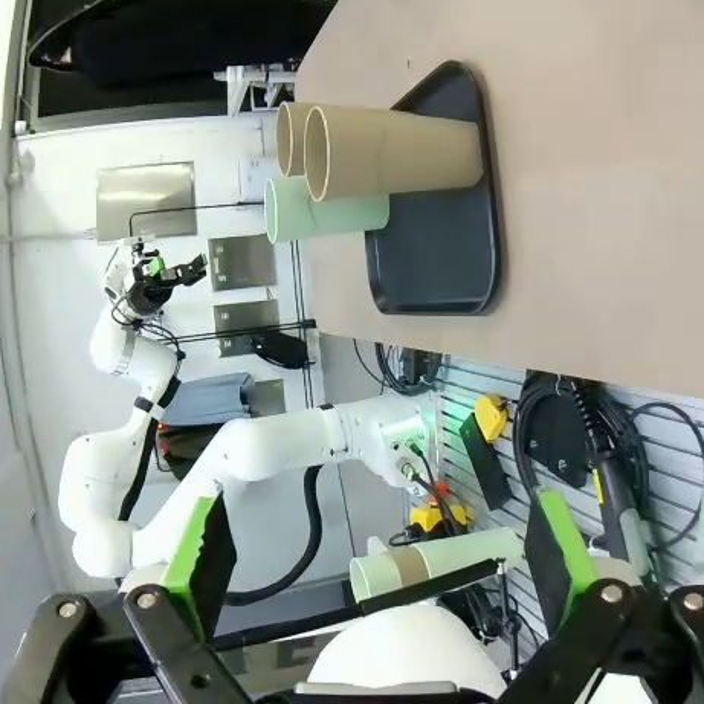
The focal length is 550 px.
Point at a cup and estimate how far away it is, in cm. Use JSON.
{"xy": [359, 150], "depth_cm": 44.3}
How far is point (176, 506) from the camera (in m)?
0.910
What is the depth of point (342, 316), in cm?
101.6
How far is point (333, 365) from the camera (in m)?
4.263
